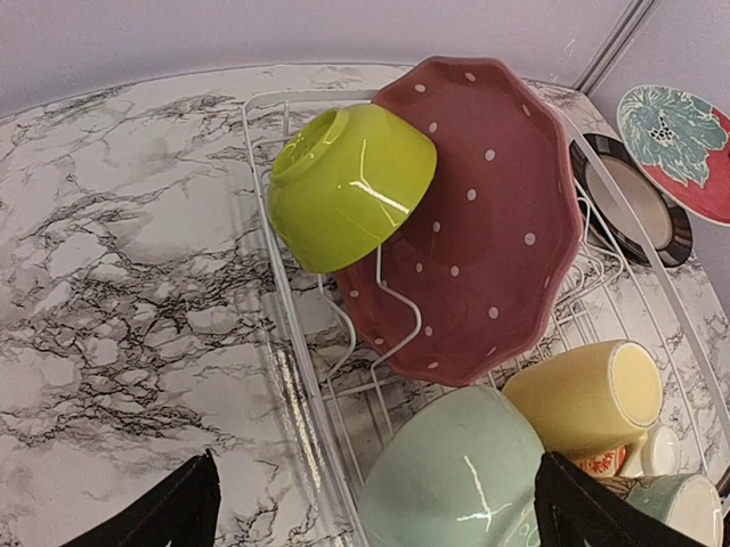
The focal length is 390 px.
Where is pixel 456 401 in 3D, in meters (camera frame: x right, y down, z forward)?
(0.043, 0.061, 0.186)

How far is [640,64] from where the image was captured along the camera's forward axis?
1.773ft

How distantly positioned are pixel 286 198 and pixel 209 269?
0.13 meters

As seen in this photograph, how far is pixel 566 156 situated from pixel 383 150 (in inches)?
3.57

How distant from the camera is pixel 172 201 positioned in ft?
1.02

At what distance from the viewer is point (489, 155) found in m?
0.20

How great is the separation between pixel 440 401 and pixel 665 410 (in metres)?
0.35

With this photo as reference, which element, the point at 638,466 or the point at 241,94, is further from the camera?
the point at 241,94

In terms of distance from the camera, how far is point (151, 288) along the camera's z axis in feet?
0.89

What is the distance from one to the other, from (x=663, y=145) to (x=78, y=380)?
61.5cm

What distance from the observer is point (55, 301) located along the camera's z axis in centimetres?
24.1

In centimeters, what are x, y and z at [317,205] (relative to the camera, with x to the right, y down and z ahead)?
(-2.8, -3.8, 19.1)

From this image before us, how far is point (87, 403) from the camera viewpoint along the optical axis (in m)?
0.22

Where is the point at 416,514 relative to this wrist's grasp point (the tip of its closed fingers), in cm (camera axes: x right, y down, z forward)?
(1.9, 5.1, 5.7)

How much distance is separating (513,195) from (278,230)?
12.9 centimetres

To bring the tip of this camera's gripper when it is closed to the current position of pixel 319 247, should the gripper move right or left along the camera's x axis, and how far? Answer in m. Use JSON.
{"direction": "left", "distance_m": 0.028}

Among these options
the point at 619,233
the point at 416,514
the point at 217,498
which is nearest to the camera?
the point at 217,498

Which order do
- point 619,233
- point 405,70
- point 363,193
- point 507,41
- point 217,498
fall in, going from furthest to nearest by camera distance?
point 507,41 → point 405,70 → point 619,233 → point 363,193 → point 217,498

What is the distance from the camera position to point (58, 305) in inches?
9.48

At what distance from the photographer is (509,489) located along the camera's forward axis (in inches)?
5.87

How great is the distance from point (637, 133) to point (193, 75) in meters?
0.53

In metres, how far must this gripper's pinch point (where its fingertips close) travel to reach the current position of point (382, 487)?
0.08

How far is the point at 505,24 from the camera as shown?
499mm

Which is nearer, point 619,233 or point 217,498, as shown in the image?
point 217,498

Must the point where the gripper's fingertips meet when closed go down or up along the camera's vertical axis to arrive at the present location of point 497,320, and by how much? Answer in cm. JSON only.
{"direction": "up", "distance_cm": 3.3}

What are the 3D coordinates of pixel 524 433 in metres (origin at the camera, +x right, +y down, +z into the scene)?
(0.078, 0.078, 0.177)

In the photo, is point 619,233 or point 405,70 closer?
point 619,233
